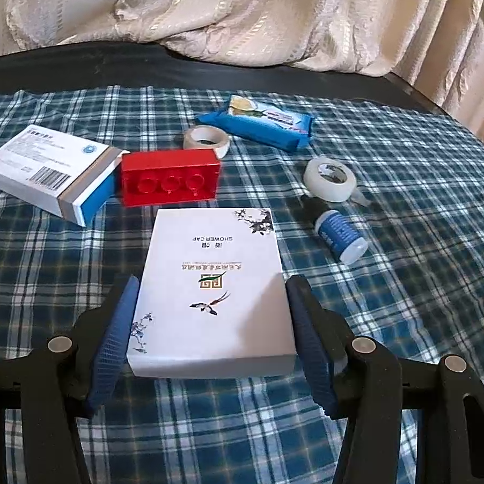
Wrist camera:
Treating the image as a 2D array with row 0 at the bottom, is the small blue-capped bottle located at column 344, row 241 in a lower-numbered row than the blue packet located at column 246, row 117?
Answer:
Yes
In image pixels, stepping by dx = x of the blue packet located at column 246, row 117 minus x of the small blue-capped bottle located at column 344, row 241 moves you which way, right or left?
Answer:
Left
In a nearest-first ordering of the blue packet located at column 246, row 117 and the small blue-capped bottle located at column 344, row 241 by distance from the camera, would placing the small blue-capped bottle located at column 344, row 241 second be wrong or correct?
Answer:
Wrong
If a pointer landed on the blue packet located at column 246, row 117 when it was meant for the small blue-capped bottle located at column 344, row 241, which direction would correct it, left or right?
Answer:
Right
